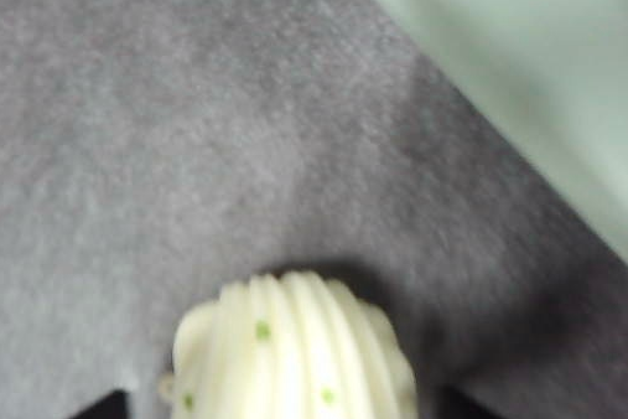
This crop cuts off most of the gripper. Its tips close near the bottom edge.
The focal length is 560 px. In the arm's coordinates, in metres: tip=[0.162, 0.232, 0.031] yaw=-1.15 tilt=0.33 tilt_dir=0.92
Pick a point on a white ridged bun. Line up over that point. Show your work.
White ridged bun: pixel (290, 410)
Where the gripper would land: (285, 406)
Gap right in the image: about 0.003 m
Gap up in the image: about 0.005 m
Image right, in the arm's axes = (cos(yaw), sin(yaw)) = (cos(-1.15), sin(-1.15)) = (0.408, -0.913)
Image up, in the arm's axes = (-sin(yaw), cos(yaw)) = (0.913, 0.408)
Move = gap right * image right + gap up * image up = 0.003 * (0.408, -0.913) + 0.005 * (0.913, 0.408) = (0.006, -0.001) m
New position = tip + move = (0.162, 0.232) + (0.006, -0.001) = (0.168, 0.231) m
Length of the move = sqrt(0.006^2 + (-0.001)^2) = 0.006 m
Already lined up (within 0.02 m)? 0.006 < 0.02, so yes
